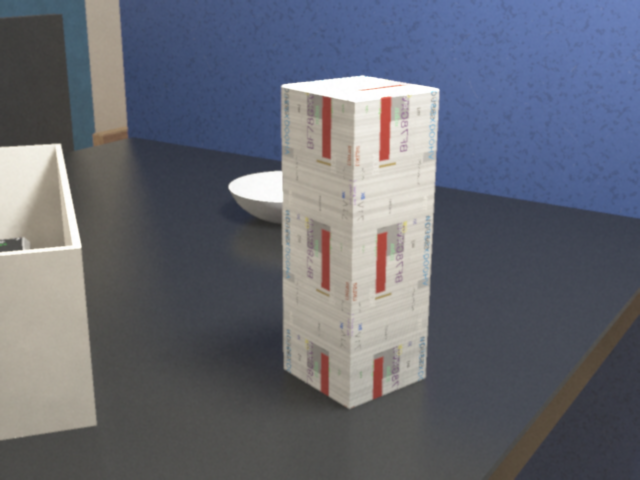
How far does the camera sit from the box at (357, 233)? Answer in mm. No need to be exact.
about 536 mm
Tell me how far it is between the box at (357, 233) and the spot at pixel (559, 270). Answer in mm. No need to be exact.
about 355 mm
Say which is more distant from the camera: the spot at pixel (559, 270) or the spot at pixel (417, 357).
the spot at pixel (559, 270)
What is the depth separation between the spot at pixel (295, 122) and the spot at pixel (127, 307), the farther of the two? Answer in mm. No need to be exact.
about 177 mm
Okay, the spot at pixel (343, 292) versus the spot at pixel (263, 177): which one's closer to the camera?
the spot at pixel (343, 292)
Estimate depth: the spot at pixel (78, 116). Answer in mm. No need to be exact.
about 3843 mm
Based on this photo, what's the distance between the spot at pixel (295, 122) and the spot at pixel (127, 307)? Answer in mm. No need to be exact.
about 266 mm
